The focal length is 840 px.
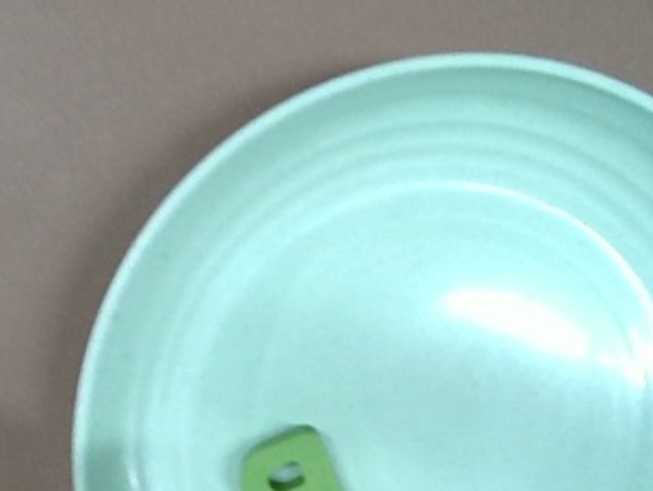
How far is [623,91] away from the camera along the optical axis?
0.703ft

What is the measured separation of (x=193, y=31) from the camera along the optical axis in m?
0.225

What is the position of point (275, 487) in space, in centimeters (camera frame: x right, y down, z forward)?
(-1.4, 6.5, 21.9)

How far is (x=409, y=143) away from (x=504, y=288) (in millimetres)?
48

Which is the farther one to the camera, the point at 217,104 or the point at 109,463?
the point at 217,104

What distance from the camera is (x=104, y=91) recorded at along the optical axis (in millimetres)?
221

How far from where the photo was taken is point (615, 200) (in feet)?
0.754

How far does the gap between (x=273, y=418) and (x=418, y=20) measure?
0.373 ft

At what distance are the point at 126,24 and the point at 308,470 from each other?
127 millimetres

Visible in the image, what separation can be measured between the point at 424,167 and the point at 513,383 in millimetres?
65

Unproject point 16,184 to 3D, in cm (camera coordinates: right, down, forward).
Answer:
(-8.3, -1.6, 21.8)

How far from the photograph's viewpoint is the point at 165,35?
0.224 m

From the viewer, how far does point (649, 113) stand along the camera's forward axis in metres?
0.216

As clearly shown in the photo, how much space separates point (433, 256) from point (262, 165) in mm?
54

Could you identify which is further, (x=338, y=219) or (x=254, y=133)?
(x=338, y=219)

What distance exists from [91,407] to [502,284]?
0.114 meters

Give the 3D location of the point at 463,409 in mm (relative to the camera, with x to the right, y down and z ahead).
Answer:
(37, 45, 233)

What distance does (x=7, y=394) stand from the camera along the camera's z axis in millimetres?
219

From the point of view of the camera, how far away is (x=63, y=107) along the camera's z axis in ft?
0.722

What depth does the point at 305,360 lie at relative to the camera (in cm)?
22.5
